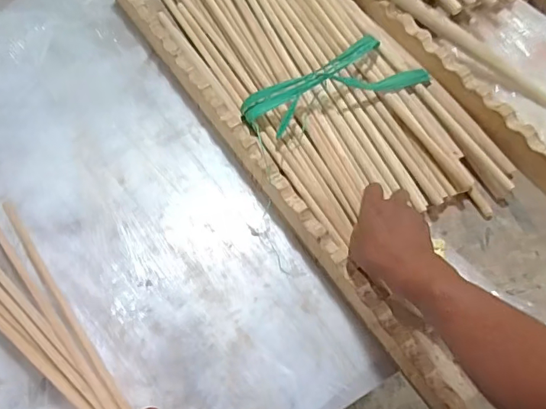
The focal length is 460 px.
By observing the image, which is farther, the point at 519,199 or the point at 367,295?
the point at 519,199

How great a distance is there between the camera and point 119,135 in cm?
74.6

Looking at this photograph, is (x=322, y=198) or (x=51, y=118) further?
(x=51, y=118)

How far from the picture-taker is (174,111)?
2.545ft

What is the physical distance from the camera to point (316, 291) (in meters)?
0.68

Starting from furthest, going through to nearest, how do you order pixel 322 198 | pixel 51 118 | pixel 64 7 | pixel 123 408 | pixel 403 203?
pixel 64 7 → pixel 51 118 → pixel 322 198 → pixel 403 203 → pixel 123 408

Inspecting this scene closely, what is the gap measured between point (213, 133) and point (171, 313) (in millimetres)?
304

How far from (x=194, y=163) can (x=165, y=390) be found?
35.3 cm

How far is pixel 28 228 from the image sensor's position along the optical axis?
67.1 centimetres

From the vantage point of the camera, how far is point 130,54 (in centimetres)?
81.0

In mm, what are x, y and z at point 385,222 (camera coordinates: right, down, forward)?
(128, 22, 571)

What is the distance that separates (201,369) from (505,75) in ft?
2.17

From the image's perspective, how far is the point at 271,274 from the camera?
0.68m

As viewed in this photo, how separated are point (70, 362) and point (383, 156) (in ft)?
1.72

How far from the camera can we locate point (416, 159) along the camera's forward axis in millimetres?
714

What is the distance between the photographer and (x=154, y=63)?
808 mm

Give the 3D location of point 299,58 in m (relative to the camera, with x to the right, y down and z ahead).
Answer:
(0.038, -0.238, 0.771)

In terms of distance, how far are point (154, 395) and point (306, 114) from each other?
470 mm

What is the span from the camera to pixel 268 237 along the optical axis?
2.300ft

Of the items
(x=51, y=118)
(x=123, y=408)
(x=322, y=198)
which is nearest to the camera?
(x=123, y=408)

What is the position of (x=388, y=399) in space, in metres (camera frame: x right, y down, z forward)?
(0.317, 0.554, 1.344)

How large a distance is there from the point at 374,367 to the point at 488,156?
0.35m
